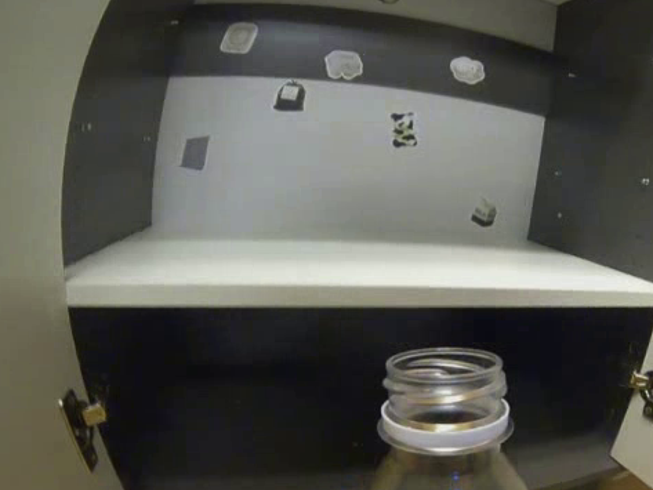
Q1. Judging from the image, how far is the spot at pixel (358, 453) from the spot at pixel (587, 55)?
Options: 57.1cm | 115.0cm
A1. 57.1cm

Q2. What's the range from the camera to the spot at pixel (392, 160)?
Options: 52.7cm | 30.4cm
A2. 52.7cm

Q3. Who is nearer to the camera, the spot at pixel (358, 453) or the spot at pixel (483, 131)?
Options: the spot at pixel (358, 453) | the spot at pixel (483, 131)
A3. the spot at pixel (358, 453)

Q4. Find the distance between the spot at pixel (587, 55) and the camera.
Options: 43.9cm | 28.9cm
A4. 43.9cm

